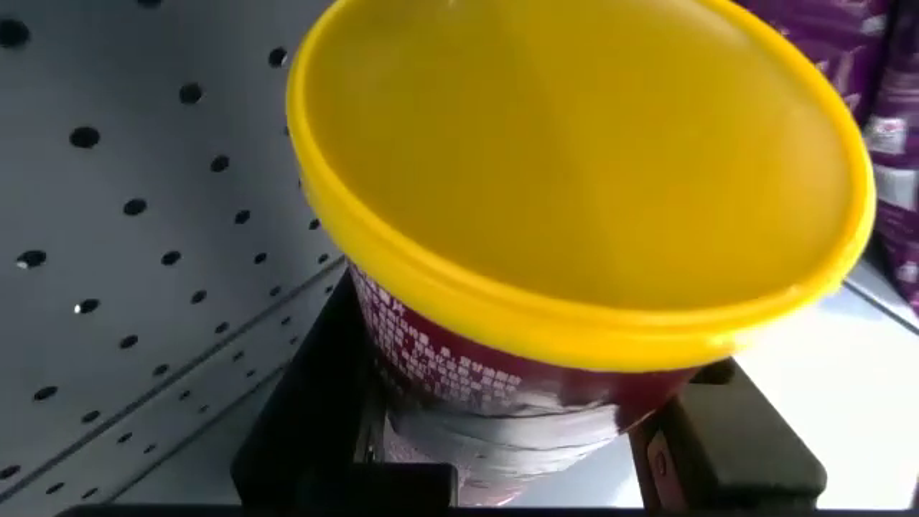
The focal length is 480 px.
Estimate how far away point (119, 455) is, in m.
0.192
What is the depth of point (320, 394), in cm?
7.5
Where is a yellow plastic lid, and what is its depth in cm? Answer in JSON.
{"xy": [675, 214], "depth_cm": 5.2}
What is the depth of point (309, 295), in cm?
22.4
